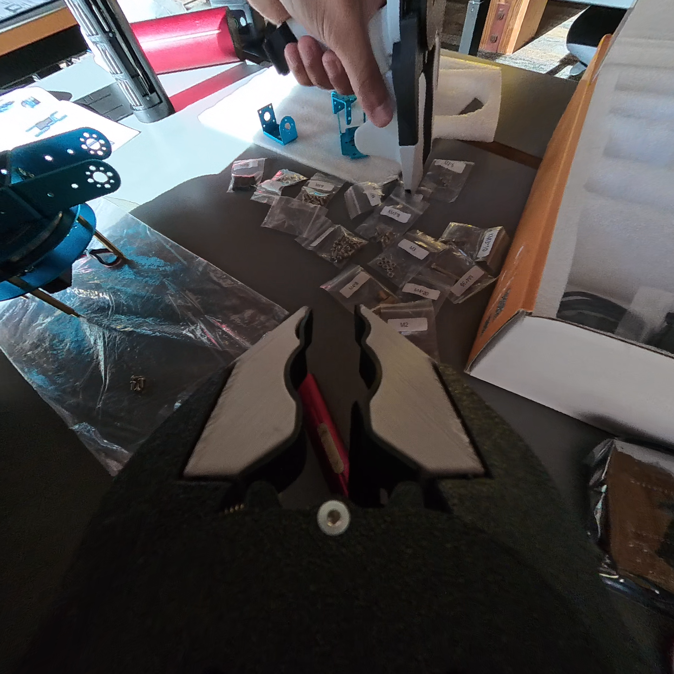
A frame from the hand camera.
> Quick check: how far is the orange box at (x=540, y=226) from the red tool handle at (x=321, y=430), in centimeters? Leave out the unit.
17.8
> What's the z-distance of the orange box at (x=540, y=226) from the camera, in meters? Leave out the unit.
0.158
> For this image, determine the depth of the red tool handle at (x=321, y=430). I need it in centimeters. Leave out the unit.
18.8
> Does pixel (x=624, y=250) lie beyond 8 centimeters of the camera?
yes
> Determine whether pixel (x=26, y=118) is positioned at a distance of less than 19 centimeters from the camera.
no
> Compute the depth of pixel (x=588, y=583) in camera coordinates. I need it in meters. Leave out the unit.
0.047
